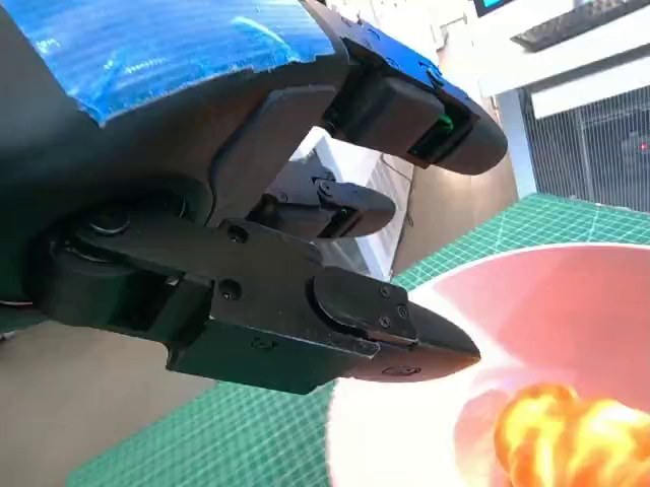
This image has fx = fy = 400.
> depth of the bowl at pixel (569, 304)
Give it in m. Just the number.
0.225
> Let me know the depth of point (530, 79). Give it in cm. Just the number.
86.0
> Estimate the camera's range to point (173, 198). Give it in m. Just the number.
0.067
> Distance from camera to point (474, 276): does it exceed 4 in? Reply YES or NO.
YES
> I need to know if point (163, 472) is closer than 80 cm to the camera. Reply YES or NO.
YES
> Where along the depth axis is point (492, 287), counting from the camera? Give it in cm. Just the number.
23.7
